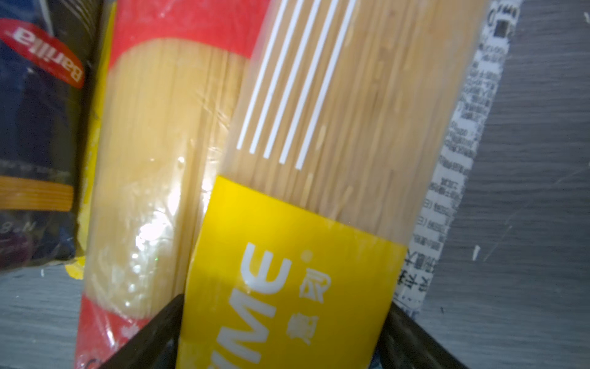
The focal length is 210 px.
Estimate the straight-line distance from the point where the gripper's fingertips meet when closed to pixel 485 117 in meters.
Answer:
0.13

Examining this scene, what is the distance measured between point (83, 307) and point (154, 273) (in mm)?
39

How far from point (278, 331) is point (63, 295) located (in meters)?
0.18

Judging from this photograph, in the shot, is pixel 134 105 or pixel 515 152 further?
pixel 515 152

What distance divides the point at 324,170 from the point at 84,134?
0.14m

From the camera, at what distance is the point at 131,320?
0.09 meters

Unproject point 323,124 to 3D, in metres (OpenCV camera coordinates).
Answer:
(0.013, -0.019, 0.067)

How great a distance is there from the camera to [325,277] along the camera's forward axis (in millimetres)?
66

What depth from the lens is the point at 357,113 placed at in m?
0.07

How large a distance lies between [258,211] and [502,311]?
149 mm

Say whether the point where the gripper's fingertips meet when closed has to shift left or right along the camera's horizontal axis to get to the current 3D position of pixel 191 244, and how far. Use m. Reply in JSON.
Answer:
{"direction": "left", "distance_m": 0.039}

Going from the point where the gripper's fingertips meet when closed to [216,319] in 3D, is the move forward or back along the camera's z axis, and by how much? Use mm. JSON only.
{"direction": "back", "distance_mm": 27}

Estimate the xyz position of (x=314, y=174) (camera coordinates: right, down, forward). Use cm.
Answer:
(1.0, -0.4, 6.6)

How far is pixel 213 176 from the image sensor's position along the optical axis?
0.09 meters

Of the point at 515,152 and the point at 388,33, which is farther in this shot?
the point at 515,152

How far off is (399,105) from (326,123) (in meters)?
0.03

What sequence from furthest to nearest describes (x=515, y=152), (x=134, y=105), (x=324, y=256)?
(x=515, y=152) > (x=134, y=105) > (x=324, y=256)

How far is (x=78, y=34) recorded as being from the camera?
105 mm

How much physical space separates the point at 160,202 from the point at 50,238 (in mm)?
67

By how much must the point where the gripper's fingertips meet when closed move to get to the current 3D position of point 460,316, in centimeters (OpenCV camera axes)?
(10.2, 1.8, 2.2)

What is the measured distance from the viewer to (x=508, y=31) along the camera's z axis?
0.316 feet

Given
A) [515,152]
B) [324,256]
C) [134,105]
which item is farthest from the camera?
[515,152]

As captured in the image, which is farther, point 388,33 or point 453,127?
point 453,127

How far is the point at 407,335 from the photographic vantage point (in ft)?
0.23

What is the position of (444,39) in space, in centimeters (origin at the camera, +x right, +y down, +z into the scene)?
(5.7, -4.9, 7.3)

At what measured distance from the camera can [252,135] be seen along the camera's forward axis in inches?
2.79

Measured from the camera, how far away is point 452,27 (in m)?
0.07
